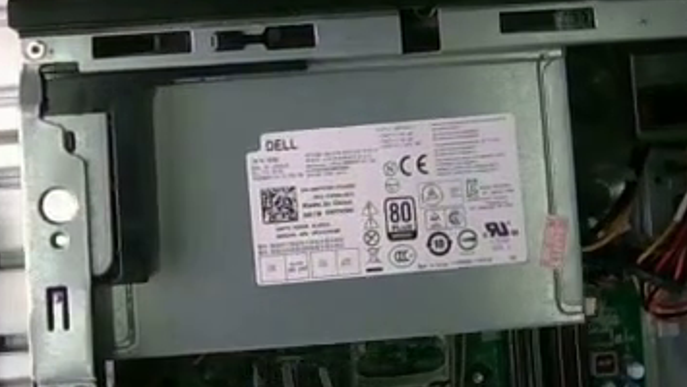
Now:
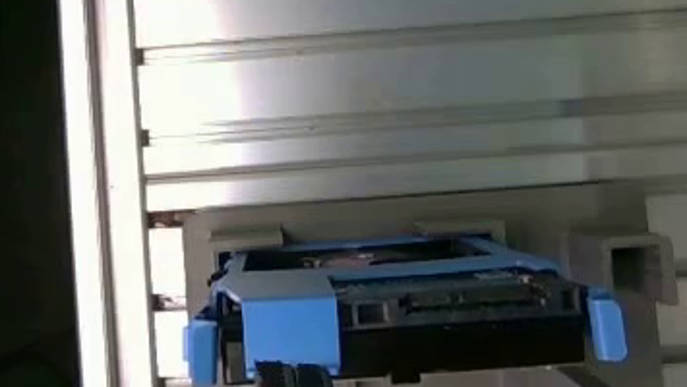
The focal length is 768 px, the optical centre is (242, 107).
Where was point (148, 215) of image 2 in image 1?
out of view
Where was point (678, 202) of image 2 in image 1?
[18, 194]
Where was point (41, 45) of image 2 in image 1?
out of view
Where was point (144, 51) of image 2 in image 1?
out of view
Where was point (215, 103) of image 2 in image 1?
out of view
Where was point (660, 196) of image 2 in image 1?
[2, 188]
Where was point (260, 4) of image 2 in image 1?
out of view
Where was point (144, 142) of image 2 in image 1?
out of view
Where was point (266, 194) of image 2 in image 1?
out of view
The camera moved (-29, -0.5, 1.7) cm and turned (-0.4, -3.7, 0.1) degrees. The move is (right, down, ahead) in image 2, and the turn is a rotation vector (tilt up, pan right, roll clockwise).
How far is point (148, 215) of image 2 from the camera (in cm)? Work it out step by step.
Match in image 1: out of view, so can't triangulate
Estimated depth ~ 37.4 cm
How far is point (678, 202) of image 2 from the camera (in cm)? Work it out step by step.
Match in image 1: (18, 194)
Lens distortion: small
Without the rotation = (18, 194) rotated by (0.4, 3.7, -0.1) degrees = (71, 188)
Parallax in x = 71 - 678 = -607 px
Pixels from centre = 71 - 242 = -171 px
Depth = (focal length * move right - pixels from centre * move ahead) / parallax = (768 * (-29) - (-171) * 1.7) / (-607) = (-22272 - (-290.7)) / (-607) = -21981.3 / (-607) = 36.2 cm
